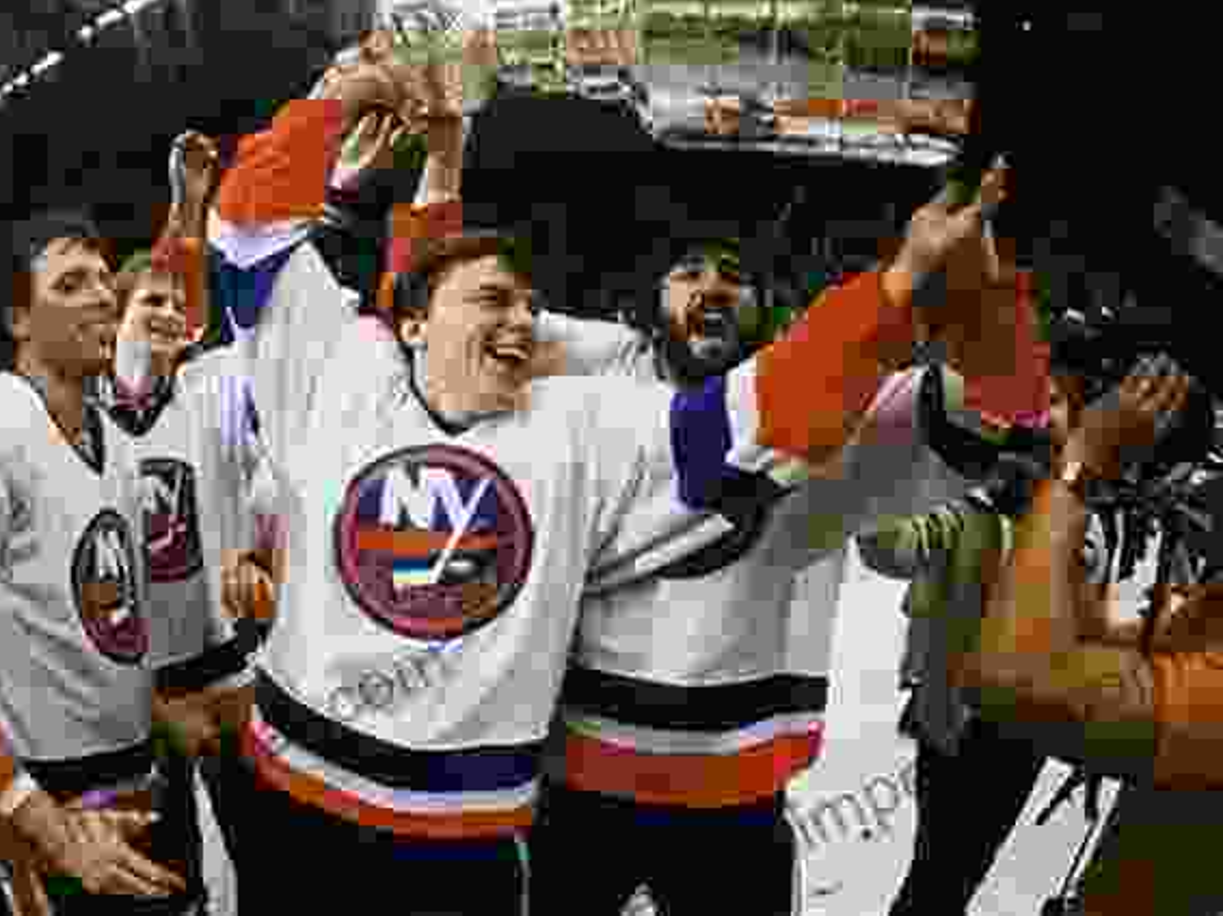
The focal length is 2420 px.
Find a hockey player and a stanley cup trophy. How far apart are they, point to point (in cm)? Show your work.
Hockey player: at (29, 586), depth: about 404.2 cm
Stanley cup trophy: at (733, 29), depth: about 306.7 cm
Difference across the image: about 134.3 cm
Depth difference = 404.2 - 306.7 = 97.5 cm
Distance = sqrt(difference across the image^2 + depth difference^2) = sqrt(134.3^2 + 97.5^2) = 166.0 cm
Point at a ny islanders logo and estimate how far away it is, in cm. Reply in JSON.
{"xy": [433, 541], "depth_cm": 366.7}
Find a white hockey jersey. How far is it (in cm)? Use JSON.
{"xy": [478, 521], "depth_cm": 367.1}
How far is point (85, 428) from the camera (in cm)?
424.3
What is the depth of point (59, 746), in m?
4.109
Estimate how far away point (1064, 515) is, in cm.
323.1
